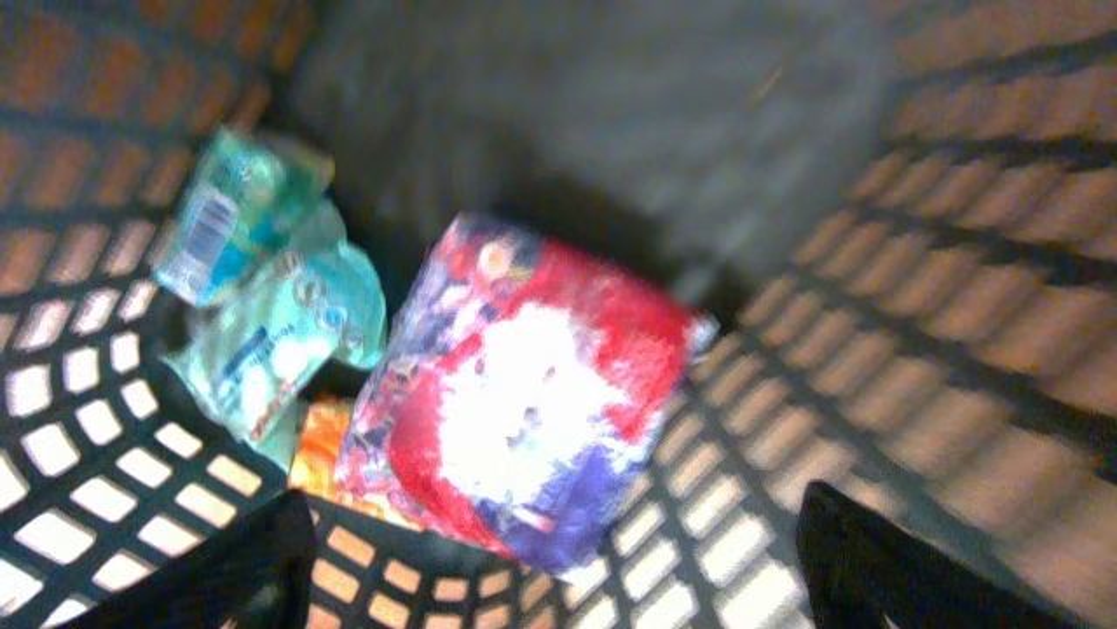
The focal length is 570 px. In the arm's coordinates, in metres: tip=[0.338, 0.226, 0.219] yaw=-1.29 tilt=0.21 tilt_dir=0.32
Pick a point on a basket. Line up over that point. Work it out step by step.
Basket: pixel (901, 381)
Spot straight below the gripper: (559, 309)
Gap right in the picture ≈ 0.104 m
Gap up in the picture ≈ -0.004 m
Picture right, in the arm's axes = (cos(yaw), sin(yaw)) = (cos(-1.29), sin(-1.29)) = (0.277, -0.961)
Picture up, in the arm's axes = (-sin(yaw), cos(yaw)) = (0.961, 0.277)
Move = gap right × picture right + gap up × picture up = 0.104 × (0.277, -0.961) + (-0.004) × (0.961, 0.277) = (0.025, -0.101) m
Target = tip + move = (0.338, 0.226) + (0.025, -0.101) = (0.363, 0.125) m
Distance to move = √(0.025² + (-0.101)²) = 0.104 m
Lined up to begin with (within 0.02 m)? 0.104 ≥ 0.02, so no
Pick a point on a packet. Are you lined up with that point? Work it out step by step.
Packet: pixel (262, 180)
Spot straight below the gripper: (559, 309)
Gap right in the picture ≈ -0.122 m
Gap up in the picture ≈ 0.052 m
Picture right, in the arm's axes = (cos(yaw), sin(yaw)) = (cos(-1.29), sin(-1.29)) = (0.277, -0.961)
Picture up, in the arm's axes = (-sin(yaw), cos(yaw)) = (0.961, 0.277)
Move = gap right × picture right + gap up × picture up = -0.122 × (0.277, -0.961) + 0.052 × (0.961, 0.277) = (0.016, 0.132) m
Target = tip + move = (0.338, 0.226) + (0.016, 0.132) = (0.354, 0.358) m
Distance to move = √(0.016² + 0.132²) = 0.133 m
Lined up (within 0.02 m)? 0.133 ≥ 0.02, so no
